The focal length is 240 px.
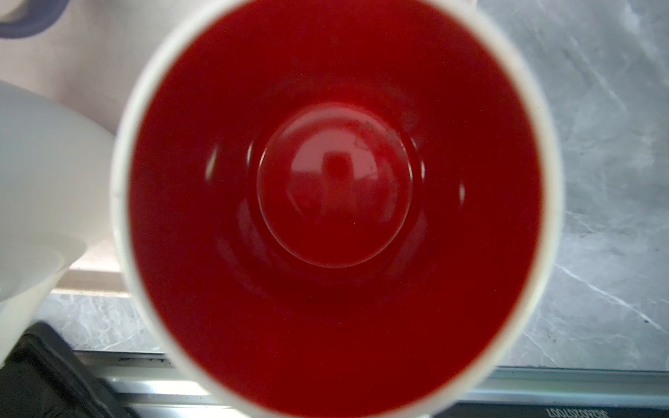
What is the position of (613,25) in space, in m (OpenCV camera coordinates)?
(0.154, -0.095, 0.136)

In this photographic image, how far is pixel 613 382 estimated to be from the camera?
0.180 meters

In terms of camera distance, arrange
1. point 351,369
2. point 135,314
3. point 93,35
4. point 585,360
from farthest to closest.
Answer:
point 585,360
point 135,314
point 93,35
point 351,369

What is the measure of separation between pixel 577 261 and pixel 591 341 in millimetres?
56

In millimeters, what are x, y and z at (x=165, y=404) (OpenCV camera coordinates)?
(-116, 125, 168)

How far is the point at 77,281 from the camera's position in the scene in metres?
0.136

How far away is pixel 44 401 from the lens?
14.1 centimetres

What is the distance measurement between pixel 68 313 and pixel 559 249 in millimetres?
312

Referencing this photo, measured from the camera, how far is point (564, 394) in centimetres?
18.0

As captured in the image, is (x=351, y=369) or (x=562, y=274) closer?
(x=351, y=369)

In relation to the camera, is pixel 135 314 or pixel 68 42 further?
pixel 135 314

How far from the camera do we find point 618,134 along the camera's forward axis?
0.148 m

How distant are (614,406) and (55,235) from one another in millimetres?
333

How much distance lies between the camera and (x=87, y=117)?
0.126 meters

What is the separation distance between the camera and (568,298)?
0.166 meters

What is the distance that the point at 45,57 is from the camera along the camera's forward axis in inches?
4.74
